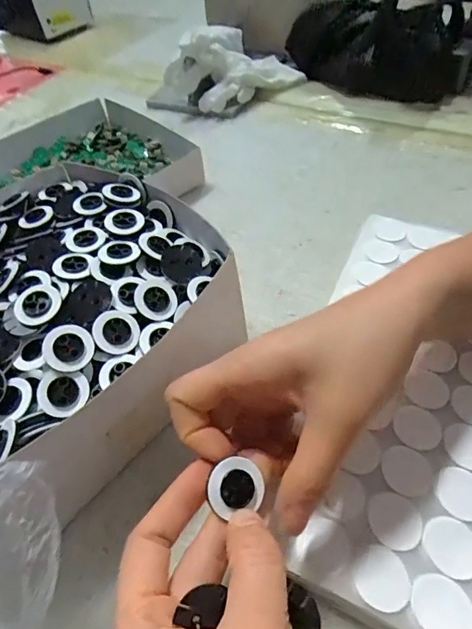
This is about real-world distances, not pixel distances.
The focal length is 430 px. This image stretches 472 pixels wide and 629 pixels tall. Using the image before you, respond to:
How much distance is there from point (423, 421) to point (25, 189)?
33.6 cm

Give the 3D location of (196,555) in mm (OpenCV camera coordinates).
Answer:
(-17, 104, 186)

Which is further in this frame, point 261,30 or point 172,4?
point 172,4

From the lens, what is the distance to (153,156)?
1.651ft

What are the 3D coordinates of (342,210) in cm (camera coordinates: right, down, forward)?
(11.1, -10.8, 45.1)

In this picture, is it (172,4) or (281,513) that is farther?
(172,4)

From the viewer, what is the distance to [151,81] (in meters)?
0.679

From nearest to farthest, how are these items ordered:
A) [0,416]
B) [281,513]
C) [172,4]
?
[281,513]
[0,416]
[172,4]

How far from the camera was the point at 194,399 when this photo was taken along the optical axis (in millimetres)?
205

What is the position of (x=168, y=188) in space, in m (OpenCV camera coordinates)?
(-0.072, -0.133, 0.457)

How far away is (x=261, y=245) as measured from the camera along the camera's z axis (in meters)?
0.420

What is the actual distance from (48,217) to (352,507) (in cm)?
28.4

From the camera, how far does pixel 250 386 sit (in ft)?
0.652

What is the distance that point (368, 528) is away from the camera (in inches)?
8.88

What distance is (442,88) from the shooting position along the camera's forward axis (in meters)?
0.685

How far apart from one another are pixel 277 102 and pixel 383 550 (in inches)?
22.22

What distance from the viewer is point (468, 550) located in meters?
0.216

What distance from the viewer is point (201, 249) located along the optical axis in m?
0.304

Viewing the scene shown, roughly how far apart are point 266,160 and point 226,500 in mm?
426

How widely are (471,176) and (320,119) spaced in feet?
0.650

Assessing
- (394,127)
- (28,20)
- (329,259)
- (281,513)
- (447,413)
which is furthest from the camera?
(28,20)

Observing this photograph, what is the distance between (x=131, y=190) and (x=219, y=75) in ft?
1.166

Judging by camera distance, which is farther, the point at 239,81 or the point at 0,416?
the point at 239,81
